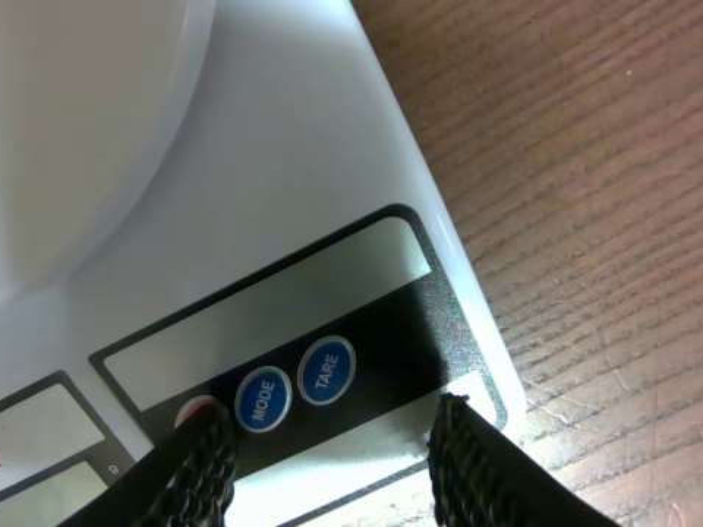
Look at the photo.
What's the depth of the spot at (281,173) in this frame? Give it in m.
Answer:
0.085 m
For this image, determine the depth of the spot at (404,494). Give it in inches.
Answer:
4.2 in
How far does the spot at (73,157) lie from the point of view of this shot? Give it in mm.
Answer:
77 mm
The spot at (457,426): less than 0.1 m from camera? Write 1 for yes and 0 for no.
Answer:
1
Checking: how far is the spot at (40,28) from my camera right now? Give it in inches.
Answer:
2.6 in
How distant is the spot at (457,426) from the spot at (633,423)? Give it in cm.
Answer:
6.7 cm
